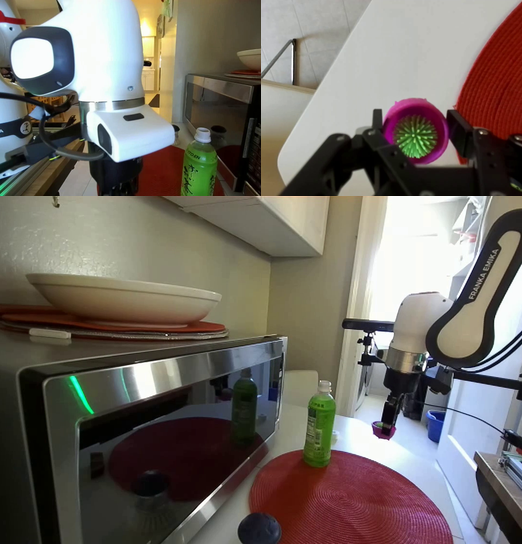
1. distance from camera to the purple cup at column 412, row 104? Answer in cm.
Approx. 16.6 centimetres.
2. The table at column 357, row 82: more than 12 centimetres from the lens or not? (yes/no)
Yes.
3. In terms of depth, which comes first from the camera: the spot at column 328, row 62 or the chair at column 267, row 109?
The chair at column 267, row 109.
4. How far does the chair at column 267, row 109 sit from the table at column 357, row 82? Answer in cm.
Approx. 43.9 centimetres.
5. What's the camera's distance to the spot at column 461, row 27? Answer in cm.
Approx. 21.3 centimetres.
